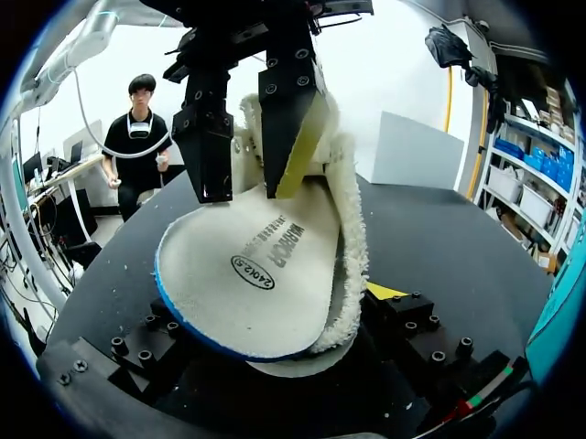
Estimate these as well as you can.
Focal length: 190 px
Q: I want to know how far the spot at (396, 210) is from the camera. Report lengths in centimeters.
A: 24.9
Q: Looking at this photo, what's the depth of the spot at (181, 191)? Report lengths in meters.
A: 0.269
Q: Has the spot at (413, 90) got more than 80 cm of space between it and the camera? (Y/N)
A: Y.
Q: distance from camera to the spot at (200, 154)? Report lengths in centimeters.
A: 7.7
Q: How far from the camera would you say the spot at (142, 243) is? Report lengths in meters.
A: 0.153
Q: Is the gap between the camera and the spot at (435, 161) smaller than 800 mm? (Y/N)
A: Y.
